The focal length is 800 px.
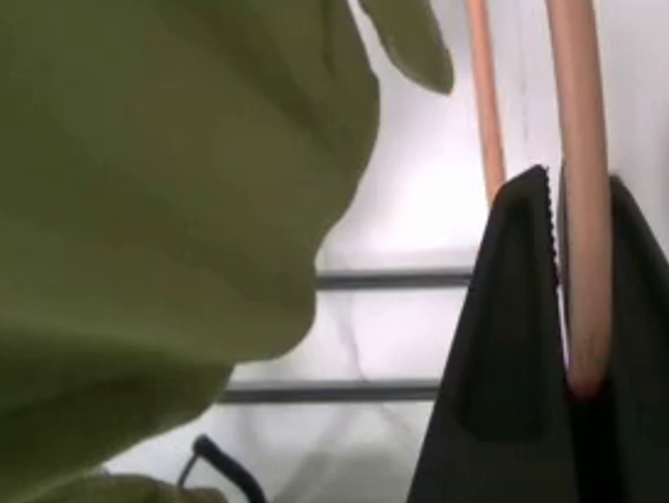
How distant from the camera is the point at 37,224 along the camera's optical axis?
333mm

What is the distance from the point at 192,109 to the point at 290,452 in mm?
727

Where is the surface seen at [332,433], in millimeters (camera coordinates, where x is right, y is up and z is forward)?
(1, -228, 1027)

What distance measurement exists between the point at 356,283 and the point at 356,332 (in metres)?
0.063

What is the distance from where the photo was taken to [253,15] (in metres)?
0.389

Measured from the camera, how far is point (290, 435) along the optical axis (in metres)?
1.037

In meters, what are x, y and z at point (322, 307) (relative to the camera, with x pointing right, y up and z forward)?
(-0.012, -0.072, 1.054)

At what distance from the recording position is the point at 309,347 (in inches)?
41.32

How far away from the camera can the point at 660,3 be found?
103.4 centimetres

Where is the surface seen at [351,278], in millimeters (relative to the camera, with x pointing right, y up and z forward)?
(25, -34, 1043)

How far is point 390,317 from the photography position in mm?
1036

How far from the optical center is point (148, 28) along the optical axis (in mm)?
335

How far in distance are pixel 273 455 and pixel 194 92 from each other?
0.738 m

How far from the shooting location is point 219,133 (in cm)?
40.6

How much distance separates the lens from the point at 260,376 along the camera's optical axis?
1052 mm
